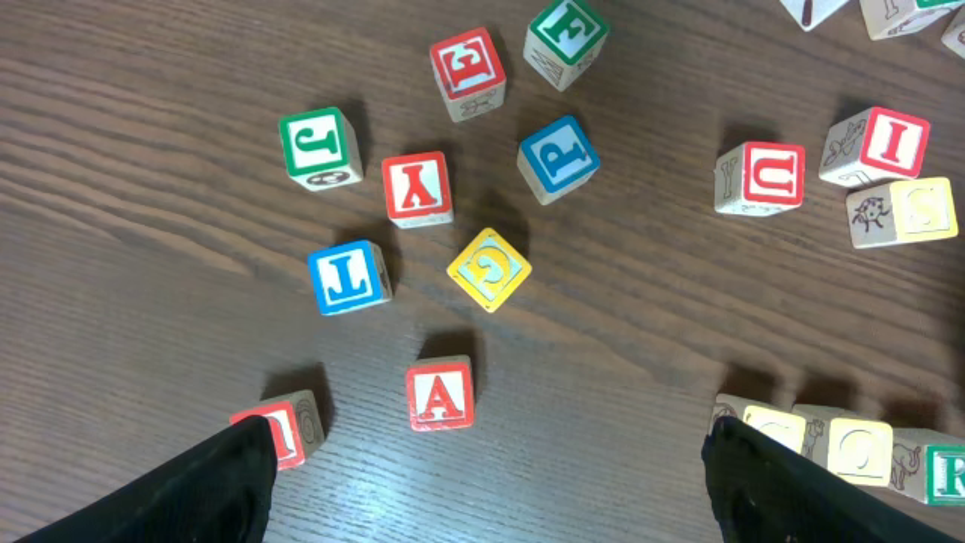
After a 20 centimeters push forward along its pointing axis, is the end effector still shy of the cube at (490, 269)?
No.
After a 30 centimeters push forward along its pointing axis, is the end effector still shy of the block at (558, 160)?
No.
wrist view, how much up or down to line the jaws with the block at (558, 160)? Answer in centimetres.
Up 1.7 centimeters.
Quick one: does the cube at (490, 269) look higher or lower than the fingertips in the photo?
Higher.
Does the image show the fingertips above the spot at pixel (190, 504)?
Yes.
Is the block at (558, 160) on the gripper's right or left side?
Right.
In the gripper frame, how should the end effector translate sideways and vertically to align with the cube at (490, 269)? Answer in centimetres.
Right 0.3 centimeters and down 2.9 centimeters.
